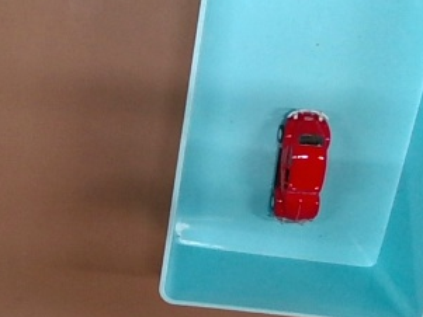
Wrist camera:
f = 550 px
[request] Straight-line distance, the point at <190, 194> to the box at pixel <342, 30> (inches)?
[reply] ~8.5 inches
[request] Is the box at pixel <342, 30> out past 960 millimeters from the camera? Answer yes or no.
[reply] No
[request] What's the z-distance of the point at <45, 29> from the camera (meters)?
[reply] Maybe 0.493 meters.
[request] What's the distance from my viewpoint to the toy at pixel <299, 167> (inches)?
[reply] Maybe 19.8 inches.
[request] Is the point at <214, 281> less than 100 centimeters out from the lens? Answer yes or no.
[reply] Yes
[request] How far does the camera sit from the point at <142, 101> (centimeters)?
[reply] Around 51.9 centimeters.
